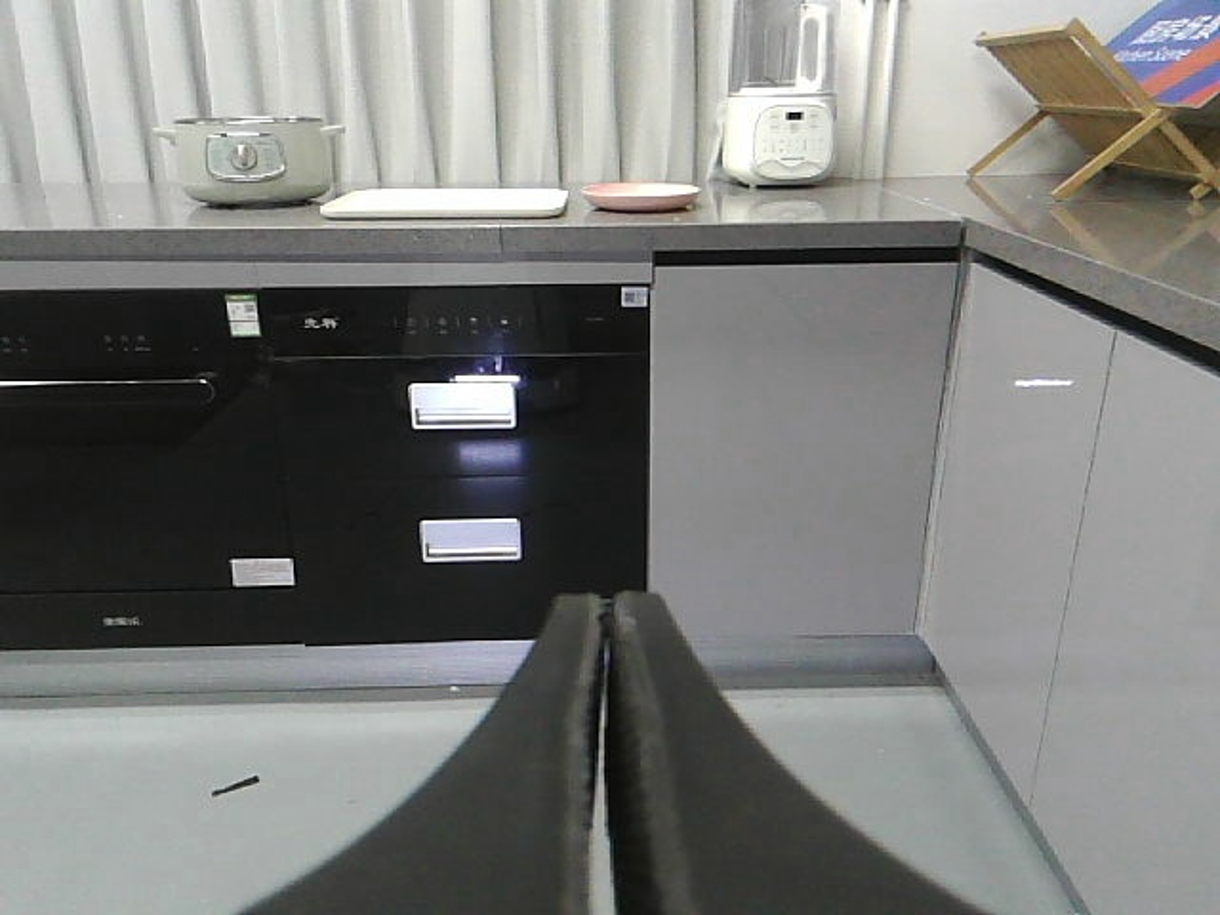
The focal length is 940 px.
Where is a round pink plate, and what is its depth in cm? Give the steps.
Position in the image: (616, 199)
Edge pixels: (584, 196), (696, 196)
Apparent size = 696 − 584 = 112 px
Actual size ≈ 17.9 cm
Depth = focal length × actual size / apparent size = 940 × 17.9 / 112 = 150.2 cm
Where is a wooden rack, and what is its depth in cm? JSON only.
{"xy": [1064, 67], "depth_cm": 160.9}
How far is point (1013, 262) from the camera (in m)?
1.242
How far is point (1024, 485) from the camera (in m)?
1.237
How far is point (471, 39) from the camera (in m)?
1.862
